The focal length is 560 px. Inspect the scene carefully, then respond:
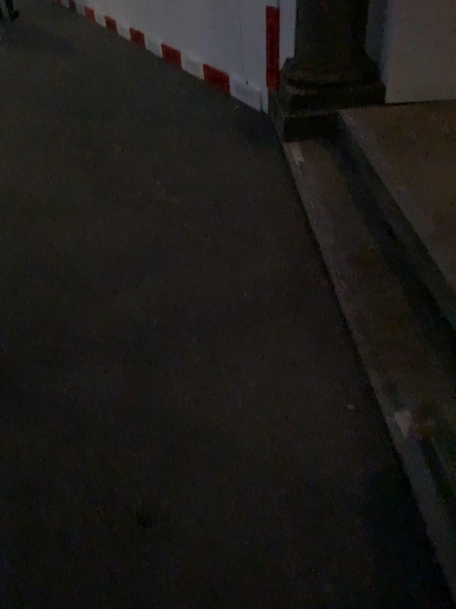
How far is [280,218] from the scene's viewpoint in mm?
2785

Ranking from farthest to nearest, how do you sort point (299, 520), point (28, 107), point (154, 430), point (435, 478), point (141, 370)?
point (28, 107)
point (141, 370)
point (154, 430)
point (299, 520)
point (435, 478)

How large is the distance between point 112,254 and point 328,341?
1148 mm

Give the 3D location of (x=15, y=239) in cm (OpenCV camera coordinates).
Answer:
(-109, -34, 283)

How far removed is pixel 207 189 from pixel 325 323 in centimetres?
131

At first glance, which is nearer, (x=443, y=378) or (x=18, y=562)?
(x=18, y=562)

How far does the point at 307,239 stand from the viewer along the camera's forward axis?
8.53ft

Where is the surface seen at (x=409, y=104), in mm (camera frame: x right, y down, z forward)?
(1087, -1195, 3321)

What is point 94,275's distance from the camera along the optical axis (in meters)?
2.50

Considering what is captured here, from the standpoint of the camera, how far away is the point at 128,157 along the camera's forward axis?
11.7 ft

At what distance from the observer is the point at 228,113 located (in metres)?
4.08

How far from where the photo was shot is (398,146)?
2.89 m

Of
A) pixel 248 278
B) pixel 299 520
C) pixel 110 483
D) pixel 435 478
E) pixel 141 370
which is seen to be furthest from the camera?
pixel 248 278

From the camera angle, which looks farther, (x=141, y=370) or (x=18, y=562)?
(x=141, y=370)

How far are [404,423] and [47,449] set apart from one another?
1083 millimetres

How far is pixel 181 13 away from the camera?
475 cm

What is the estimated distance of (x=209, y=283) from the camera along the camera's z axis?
2.39m

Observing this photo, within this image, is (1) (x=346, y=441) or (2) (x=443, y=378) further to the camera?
(2) (x=443, y=378)

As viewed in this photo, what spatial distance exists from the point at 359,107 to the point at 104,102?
7.22 ft

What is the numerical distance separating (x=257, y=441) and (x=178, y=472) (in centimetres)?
26

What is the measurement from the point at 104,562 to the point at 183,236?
162 cm

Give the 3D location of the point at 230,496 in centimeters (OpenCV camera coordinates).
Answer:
(1, 54, 158)

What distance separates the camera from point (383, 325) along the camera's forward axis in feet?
6.71
